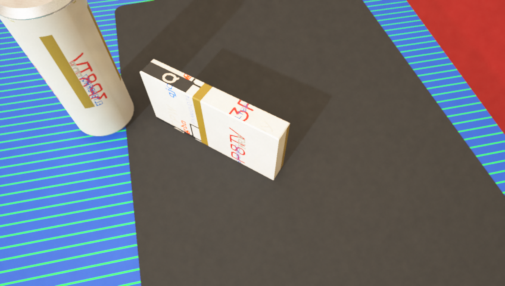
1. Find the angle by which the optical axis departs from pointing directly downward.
33°
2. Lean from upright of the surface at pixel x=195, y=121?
0°
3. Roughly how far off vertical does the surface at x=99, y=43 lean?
0°
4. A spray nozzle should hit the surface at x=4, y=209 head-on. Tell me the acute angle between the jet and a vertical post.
0°
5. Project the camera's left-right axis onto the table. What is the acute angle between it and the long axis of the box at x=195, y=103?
31°
